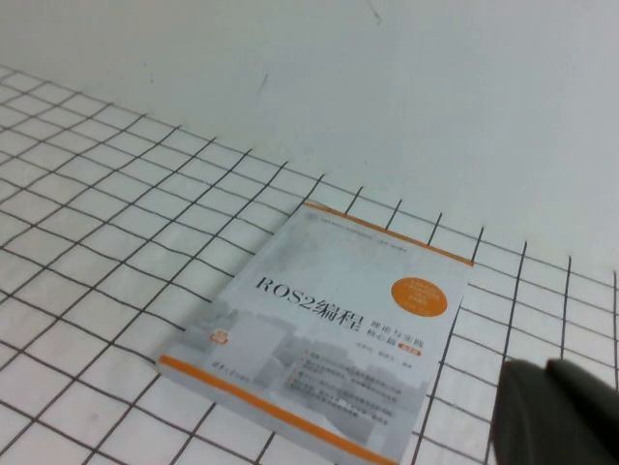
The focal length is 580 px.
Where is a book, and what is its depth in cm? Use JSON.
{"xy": [330, 340], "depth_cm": 47.6}
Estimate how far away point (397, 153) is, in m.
0.664
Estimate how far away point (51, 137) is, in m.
0.674
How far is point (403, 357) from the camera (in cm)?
47.3
